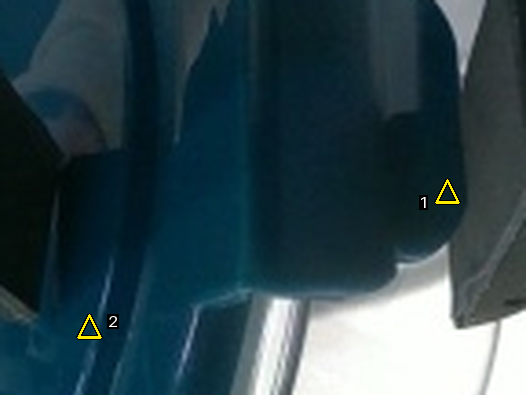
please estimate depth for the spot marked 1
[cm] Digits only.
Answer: 9.5
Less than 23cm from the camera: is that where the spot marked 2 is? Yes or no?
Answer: yes
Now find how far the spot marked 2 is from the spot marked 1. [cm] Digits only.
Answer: 4.8
